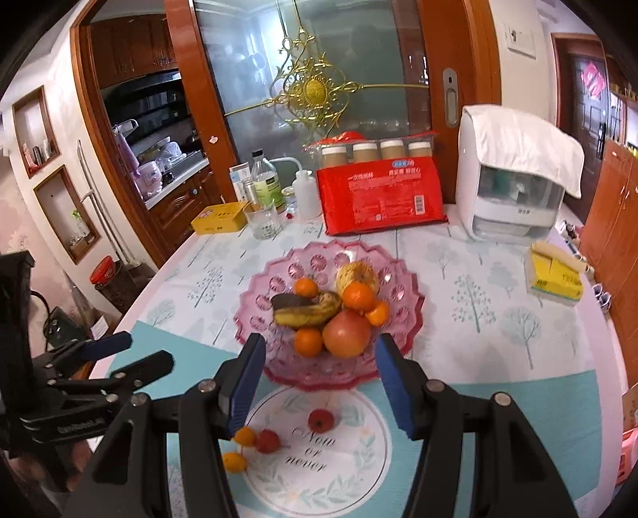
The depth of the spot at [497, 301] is 35.5cm.
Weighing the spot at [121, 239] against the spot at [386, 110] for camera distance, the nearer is the spot at [386, 110].
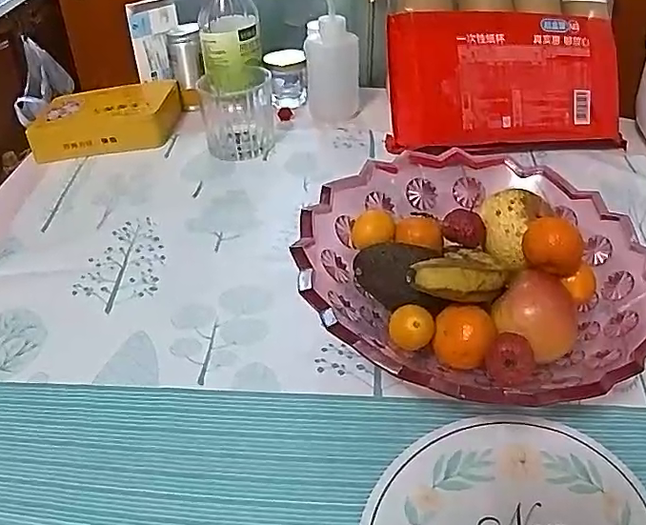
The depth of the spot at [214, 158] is 65.8cm.
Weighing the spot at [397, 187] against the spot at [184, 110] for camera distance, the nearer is the spot at [397, 187].
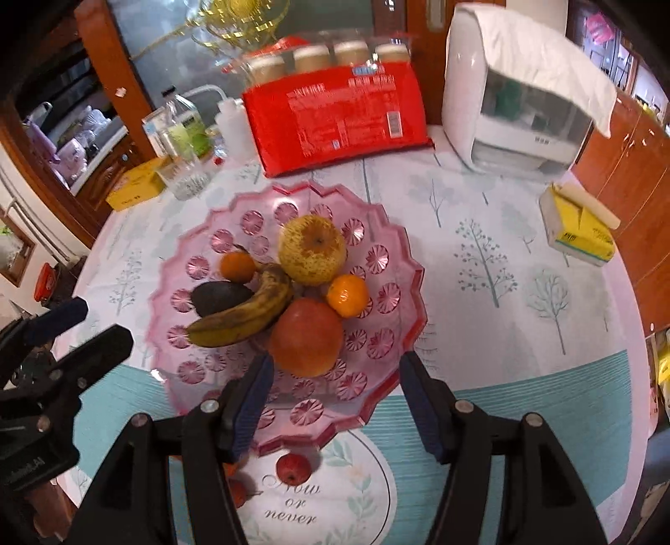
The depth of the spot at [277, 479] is 19.8cm.
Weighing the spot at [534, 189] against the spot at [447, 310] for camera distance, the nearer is the spot at [447, 310].
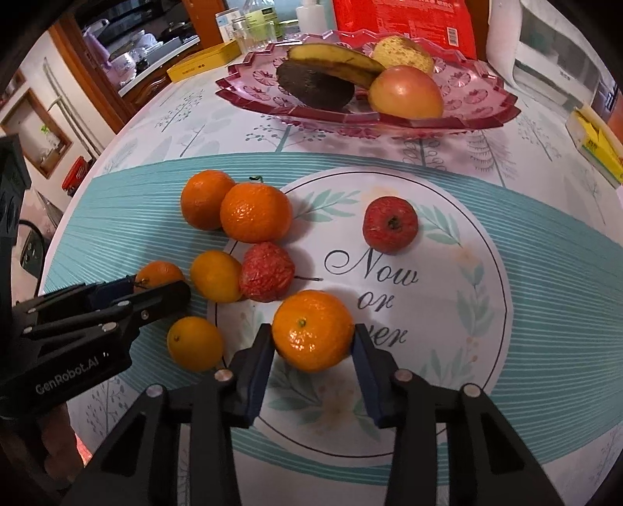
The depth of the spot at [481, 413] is 5.0cm.
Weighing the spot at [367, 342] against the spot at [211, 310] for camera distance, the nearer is the spot at [367, 342].
